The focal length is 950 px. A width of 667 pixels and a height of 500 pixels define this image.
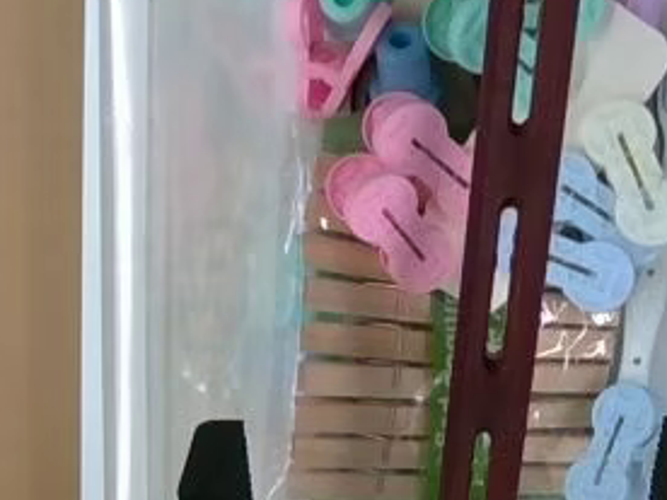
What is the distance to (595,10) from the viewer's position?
319 mm

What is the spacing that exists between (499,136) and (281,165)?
0.535 feet

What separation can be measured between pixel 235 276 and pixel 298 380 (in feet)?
0.143

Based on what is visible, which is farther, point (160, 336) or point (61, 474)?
point (61, 474)

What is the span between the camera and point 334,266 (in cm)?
33.9

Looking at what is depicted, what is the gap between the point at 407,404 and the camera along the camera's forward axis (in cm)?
34.2

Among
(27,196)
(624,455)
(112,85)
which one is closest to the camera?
(112,85)

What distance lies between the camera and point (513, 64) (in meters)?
0.193

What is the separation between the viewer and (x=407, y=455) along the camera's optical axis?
345 mm

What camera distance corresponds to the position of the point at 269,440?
1.125 ft

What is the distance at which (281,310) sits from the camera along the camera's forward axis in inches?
13.57

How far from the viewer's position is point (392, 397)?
340 mm

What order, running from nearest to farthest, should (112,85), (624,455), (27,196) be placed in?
1. (112,85)
2. (624,455)
3. (27,196)

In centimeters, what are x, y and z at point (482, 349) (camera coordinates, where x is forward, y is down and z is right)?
(20.2, 2.1, 3.2)

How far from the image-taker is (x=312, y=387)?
1.100ft

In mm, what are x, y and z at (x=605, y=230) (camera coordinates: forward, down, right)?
(320, -6, 93)

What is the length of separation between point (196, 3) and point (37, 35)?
7.79 inches

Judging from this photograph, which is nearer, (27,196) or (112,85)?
(112,85)

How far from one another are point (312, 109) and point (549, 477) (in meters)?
0.165

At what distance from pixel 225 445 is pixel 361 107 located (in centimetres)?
19.5

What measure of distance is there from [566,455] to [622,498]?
0.028 m

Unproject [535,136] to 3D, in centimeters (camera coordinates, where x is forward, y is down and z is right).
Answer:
(19.3, -2.3, 4.1)
